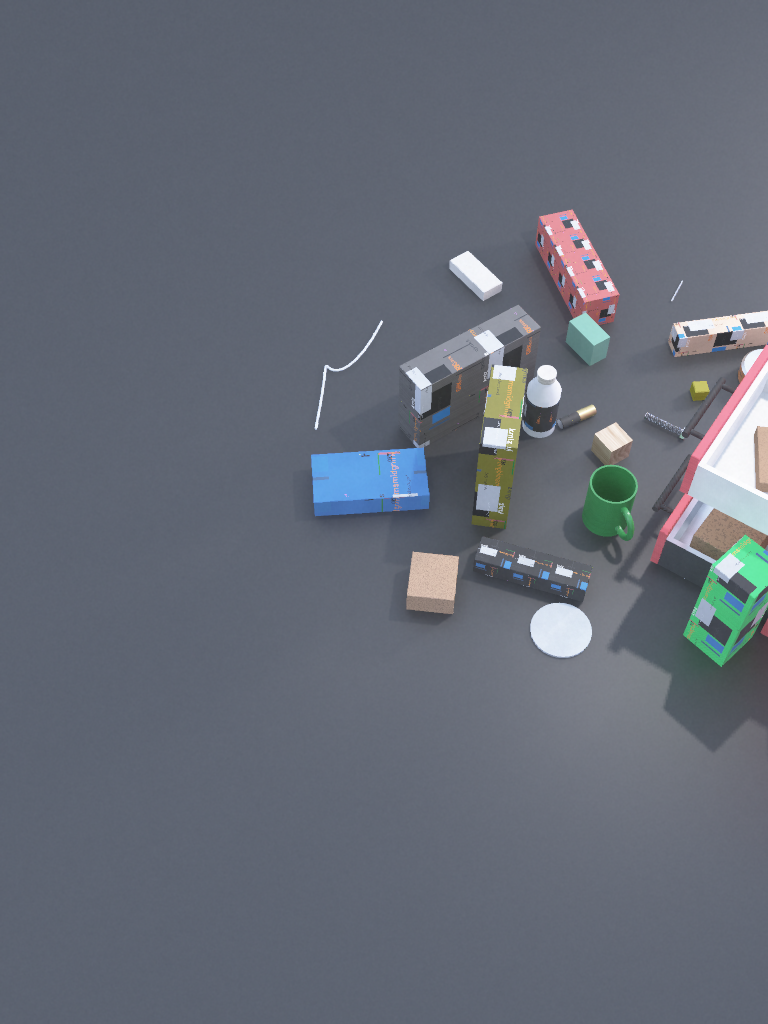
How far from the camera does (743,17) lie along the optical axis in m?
2.663

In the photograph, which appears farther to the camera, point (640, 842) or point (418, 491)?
point (418, 491)

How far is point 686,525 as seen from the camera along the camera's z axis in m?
1.891

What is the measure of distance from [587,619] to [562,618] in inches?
1.45

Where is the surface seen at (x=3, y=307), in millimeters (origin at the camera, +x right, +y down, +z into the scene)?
(-671, -361, 2192)

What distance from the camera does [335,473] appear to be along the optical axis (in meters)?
1.941

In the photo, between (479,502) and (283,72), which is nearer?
(479,502)

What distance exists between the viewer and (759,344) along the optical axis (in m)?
2.137

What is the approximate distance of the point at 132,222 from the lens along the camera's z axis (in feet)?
7.587

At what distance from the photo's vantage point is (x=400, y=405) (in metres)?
1.990

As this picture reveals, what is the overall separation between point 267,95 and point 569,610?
1303 mm

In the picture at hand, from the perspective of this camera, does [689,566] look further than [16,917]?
Yes

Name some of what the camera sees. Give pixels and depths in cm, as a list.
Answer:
- box (730, 601): 167.8 cm

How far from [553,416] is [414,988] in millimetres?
900

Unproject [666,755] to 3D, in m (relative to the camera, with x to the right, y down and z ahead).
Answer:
(0.391, 0.337, 1.718)

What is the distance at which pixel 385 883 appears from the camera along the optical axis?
161.9 cm

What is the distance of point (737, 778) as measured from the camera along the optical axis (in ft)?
5.576

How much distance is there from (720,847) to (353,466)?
2.543 feet
